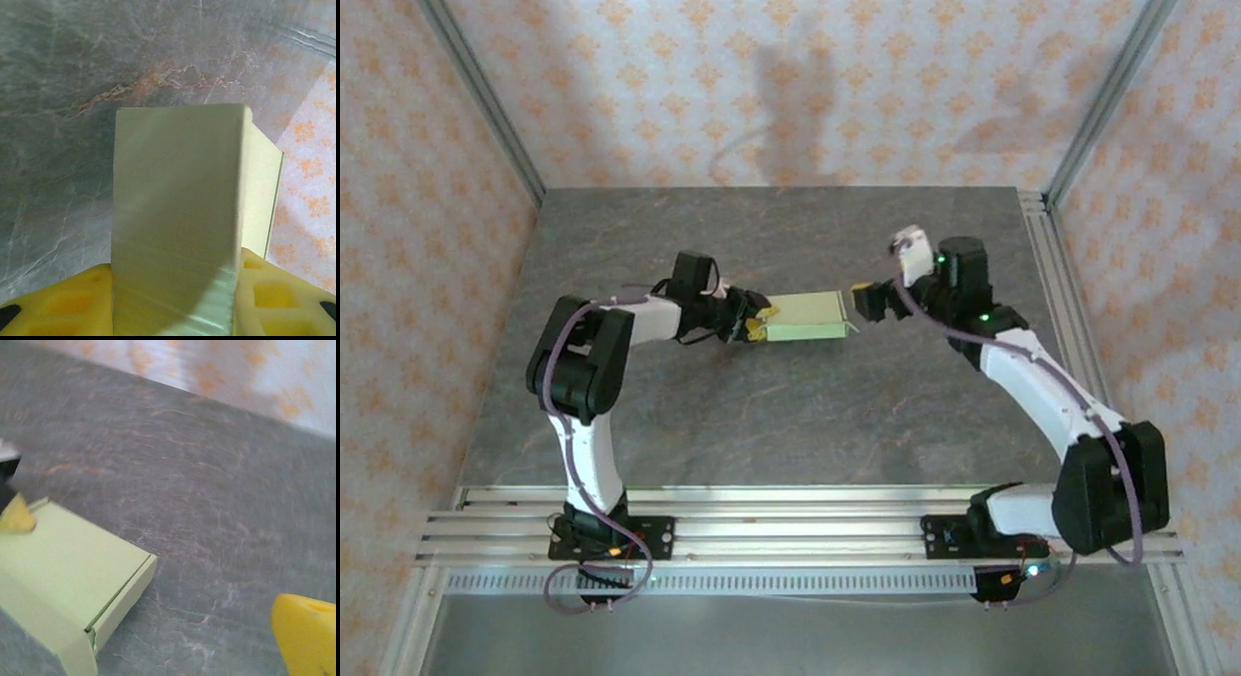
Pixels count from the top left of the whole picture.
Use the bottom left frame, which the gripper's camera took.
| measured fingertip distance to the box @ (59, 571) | 17 cm |
